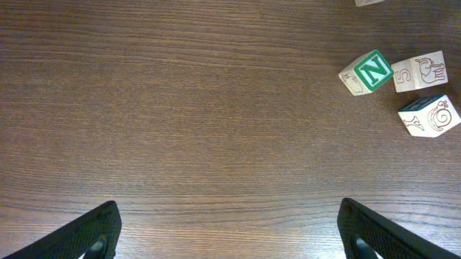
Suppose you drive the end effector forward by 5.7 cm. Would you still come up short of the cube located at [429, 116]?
yes
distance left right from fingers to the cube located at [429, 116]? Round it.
19 cm to the right
